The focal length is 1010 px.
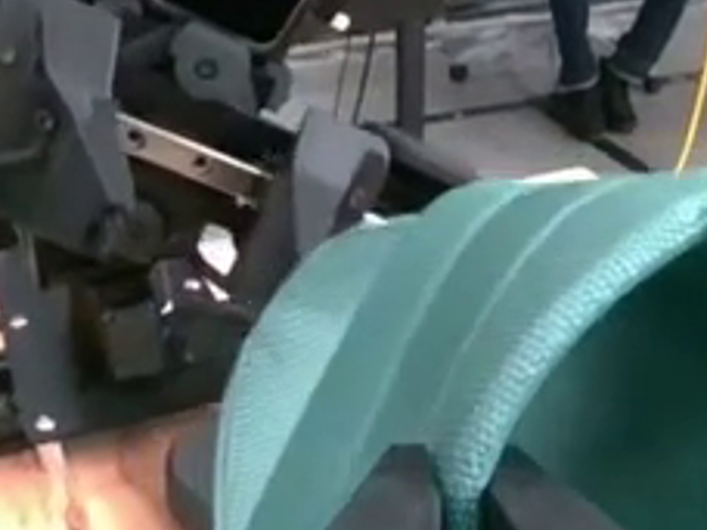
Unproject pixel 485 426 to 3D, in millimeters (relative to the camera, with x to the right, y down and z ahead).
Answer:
(13, 16, 97)

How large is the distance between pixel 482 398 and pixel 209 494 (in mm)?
379

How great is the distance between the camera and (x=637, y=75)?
296.0 cm

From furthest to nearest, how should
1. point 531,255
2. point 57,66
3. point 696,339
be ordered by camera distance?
point 57,66, point 696,339, point 531,255

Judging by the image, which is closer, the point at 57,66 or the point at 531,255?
the point at 531,255

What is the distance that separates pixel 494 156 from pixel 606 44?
56.4 cm

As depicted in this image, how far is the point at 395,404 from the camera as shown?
11.5cm

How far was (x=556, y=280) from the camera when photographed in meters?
0.10

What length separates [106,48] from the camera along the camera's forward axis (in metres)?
0.26

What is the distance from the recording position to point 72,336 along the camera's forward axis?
22.13 inches

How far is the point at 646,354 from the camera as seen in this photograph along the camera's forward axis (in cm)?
16.5

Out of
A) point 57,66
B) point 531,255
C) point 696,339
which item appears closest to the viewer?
point 531,255

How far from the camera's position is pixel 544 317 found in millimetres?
100

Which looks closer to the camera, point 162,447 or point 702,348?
point 702,348

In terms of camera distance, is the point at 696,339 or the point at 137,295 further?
the point at 137,295

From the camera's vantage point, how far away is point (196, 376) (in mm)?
553

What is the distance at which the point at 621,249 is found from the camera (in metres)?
0.10

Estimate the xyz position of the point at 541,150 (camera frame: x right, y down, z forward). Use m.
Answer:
(0.546, -0.329, 2.914)

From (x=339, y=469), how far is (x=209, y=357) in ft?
1.48

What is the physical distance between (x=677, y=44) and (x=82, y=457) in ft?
10.91

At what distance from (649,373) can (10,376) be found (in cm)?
46.2

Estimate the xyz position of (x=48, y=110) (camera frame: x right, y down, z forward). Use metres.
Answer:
(-0.073, -0.037, 0.244)

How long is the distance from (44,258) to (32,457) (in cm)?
10.9
